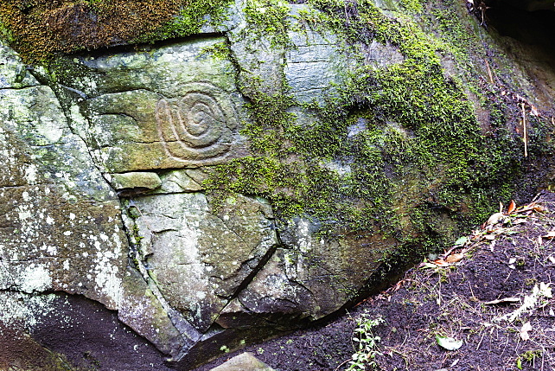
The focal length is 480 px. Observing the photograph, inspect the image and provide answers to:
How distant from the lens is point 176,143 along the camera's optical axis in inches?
121

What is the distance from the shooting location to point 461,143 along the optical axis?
3.57 metres

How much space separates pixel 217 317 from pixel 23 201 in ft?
4.66

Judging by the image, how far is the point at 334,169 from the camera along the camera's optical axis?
3278mm

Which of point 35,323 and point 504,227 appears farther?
point 504,227

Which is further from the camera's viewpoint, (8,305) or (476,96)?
(476,96)

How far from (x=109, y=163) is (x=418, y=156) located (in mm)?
2103

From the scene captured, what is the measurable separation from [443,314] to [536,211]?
1117 millimetres

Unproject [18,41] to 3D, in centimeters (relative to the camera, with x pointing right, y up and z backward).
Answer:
(-167, 93, -292)

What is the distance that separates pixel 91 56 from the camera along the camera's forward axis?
301 cm

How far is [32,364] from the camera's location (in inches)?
117

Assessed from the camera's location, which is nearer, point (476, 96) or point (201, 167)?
point (201, 167)

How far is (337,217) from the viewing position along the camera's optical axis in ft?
10.6

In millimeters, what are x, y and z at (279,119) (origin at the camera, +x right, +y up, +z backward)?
(10, 441, -3211)

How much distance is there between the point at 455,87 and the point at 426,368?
6.39ft

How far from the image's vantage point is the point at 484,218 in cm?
362

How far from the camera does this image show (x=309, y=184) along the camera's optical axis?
323 centimetres

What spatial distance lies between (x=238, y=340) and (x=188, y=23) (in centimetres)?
209

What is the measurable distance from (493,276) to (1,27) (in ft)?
11.5

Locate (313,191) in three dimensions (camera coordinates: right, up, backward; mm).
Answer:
(229, -34, -3232)

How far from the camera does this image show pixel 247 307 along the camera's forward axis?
3.11m
